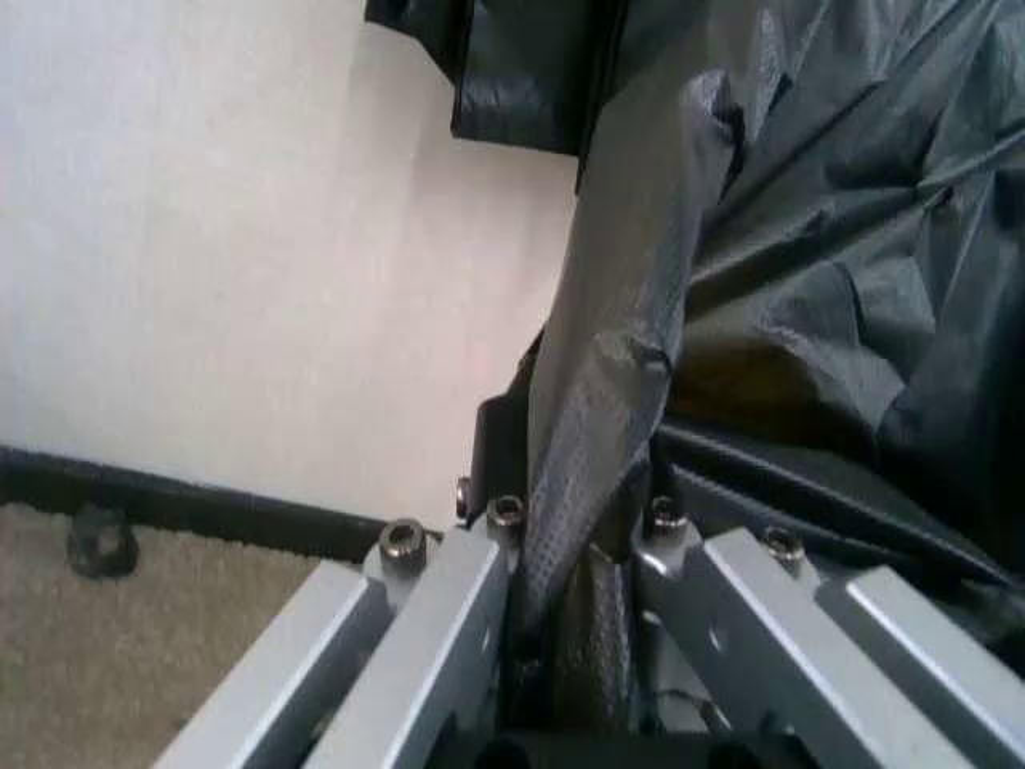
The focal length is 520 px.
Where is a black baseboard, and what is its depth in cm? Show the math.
Location: (55, 484)
Endpoints: (184, 528), (192, 484)
Apparent span = sqrt((192 - 184)^2 + (528 - 484)^2) = 45 px
Physical span: about 3.8 cm
Distance from the camera = focal length * physical span / apparent span = 520 * 3.8 / 45 = 43.9 cm
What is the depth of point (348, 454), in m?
0.489
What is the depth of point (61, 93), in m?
0.295
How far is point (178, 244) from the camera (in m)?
0.354
